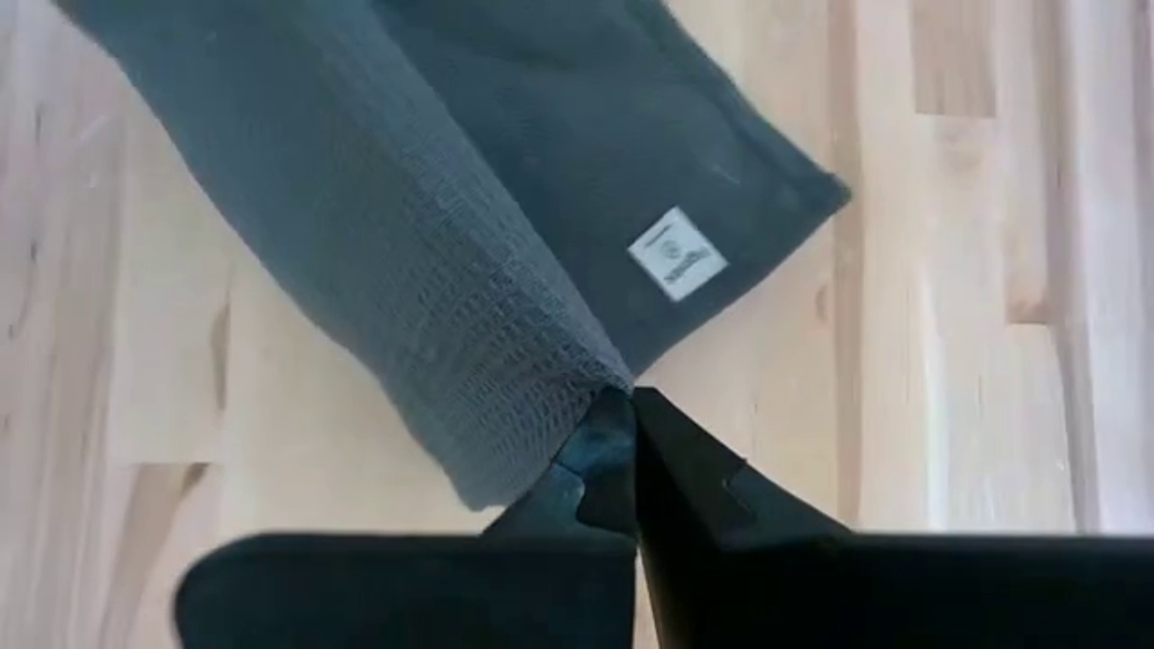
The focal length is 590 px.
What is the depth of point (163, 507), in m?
0.226
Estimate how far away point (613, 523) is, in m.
0.060
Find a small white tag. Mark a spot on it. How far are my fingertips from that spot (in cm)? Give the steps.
Where the fingertips would meet: at (632, 422), depth ≈ 10.9 cm
Small white tag: at (675, 253), depth ≈ 24.7 cm
Forward = object depth − fingertip depth = 24.7 − 10.9 = 13.8 cm
Right of the fingertips ≈ 3.2 cm
Down from the fingertips ≈ -4.8 cm
Distance = √(forward² + right² + down²) = √(13.8² + 3.2² + (-4.8)²) = 15.0 cm
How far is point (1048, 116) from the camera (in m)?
0.285
